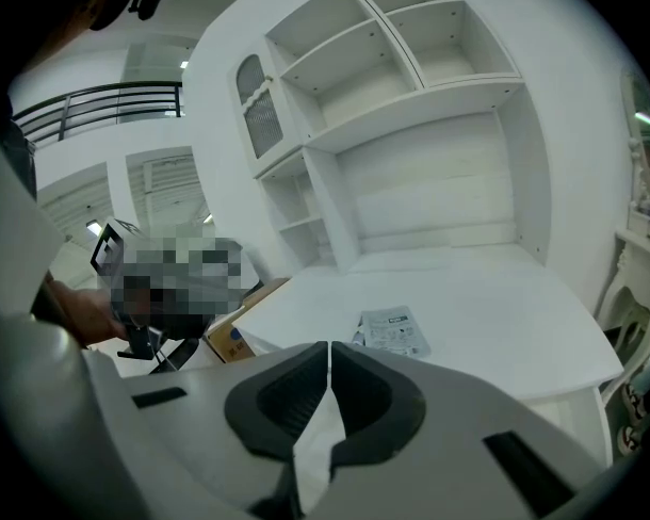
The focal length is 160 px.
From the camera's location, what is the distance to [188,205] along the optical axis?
342.1 cm

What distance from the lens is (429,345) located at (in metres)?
0.239

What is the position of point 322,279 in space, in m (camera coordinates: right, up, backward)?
(-0.011, -0.081, -0.657)

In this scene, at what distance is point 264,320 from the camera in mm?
497

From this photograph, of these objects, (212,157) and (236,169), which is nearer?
(236,169)

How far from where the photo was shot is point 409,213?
0.619m

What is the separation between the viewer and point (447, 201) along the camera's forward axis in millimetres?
519

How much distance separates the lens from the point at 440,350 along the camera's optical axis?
222 mm

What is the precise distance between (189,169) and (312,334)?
10.372ft

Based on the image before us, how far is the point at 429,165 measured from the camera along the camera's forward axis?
0.501 metres

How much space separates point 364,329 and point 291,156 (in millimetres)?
604

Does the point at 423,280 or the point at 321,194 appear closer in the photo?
the point at 423,280

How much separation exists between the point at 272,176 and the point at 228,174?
0.840m

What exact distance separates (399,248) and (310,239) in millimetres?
470

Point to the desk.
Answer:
[487,324]

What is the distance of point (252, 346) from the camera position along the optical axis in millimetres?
544

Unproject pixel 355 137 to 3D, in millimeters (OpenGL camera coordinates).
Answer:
(113, 464, -522)

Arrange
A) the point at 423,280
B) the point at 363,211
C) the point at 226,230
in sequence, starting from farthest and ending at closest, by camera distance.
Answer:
1. the point at 226,230
2. the point at 363,211
3. the point at 423,280
